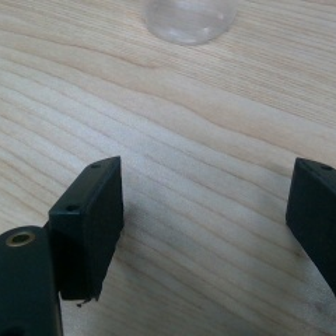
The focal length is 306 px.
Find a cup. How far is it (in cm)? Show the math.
Position in the image: (188, 17)
Edges: (145, 22), (231, 22)
Apparent size = 231 - 145 = 86 px
Physical size ~ 4.6 cm
Depth = focal length * physical size / apparent size = 306 * 4.6 / 86 = 16.4 cm
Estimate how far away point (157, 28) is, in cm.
15.7
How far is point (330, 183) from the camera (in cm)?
7.5
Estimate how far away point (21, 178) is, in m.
0.116
